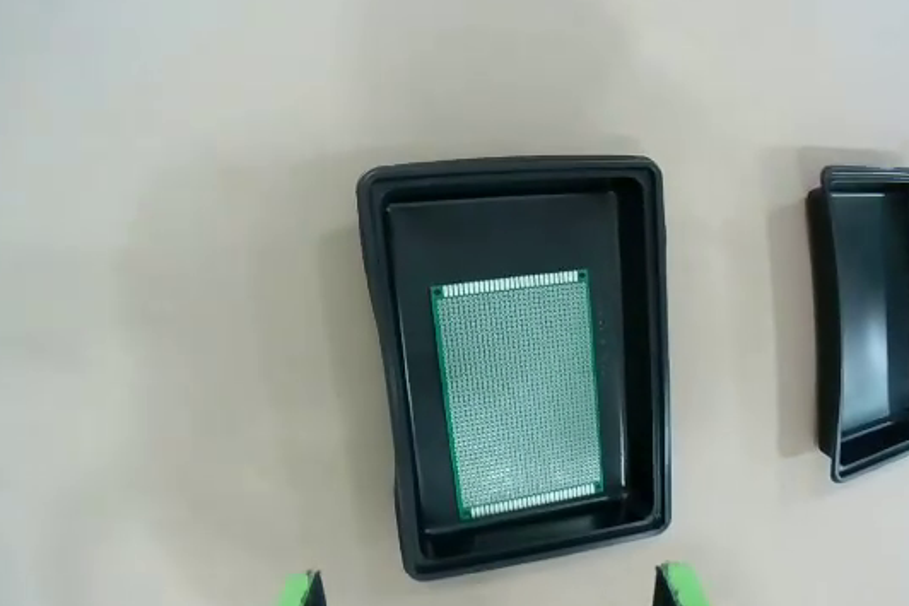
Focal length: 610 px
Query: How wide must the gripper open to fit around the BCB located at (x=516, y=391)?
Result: 7.8 centimeters
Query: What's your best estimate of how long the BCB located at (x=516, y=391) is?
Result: 12.0 centimeters
